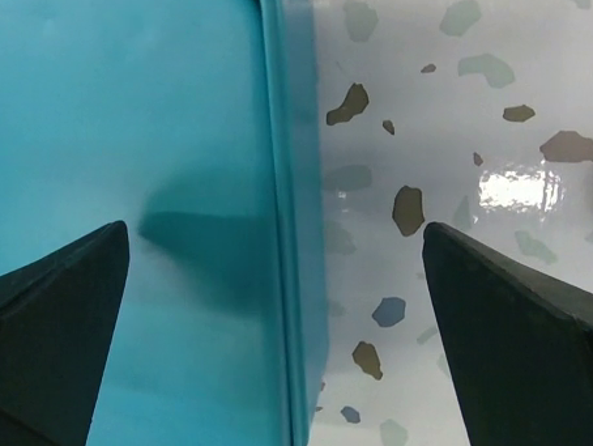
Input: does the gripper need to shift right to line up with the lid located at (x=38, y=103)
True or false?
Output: False
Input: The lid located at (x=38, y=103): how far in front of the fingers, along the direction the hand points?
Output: 2.8 cm
